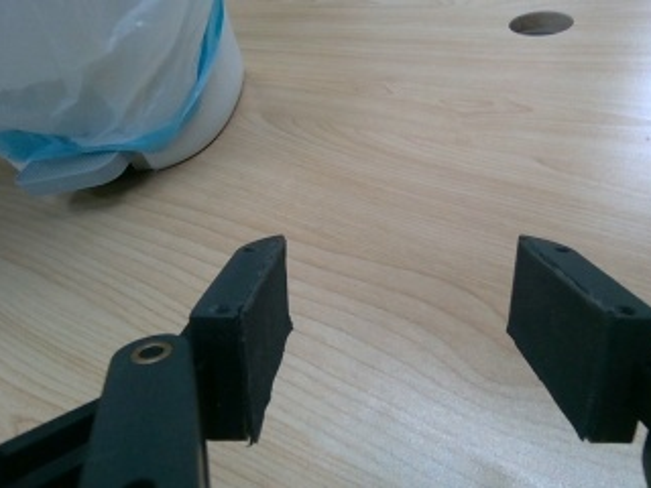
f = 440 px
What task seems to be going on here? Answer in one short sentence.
The empty gripper is over a wooden table near a lined bin, but the exact task isn't clear.
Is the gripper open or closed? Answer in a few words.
It is open.
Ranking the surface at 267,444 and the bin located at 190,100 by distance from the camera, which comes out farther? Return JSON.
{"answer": "bin located at 190,100"}
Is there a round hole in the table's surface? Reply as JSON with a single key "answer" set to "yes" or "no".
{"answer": "yes"}
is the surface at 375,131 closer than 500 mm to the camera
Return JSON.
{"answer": true}
